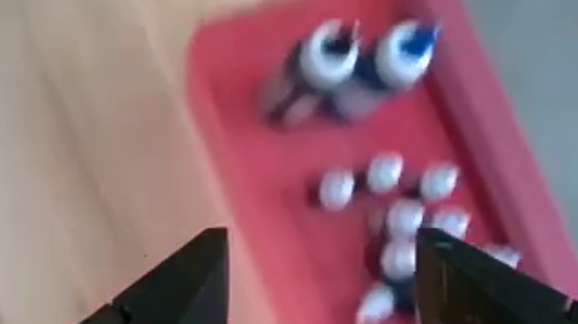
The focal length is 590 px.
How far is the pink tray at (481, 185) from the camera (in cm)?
38.0
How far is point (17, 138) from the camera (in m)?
0.34
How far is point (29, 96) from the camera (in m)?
0.35
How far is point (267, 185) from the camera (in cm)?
38.3
